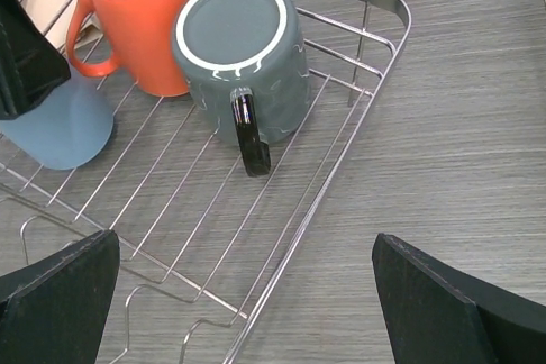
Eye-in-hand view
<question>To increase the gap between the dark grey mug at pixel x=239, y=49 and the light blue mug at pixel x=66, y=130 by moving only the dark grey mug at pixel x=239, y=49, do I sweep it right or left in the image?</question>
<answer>Right</answer>
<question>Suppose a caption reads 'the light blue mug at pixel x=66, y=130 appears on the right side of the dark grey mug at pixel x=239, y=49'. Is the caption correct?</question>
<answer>No</answer>
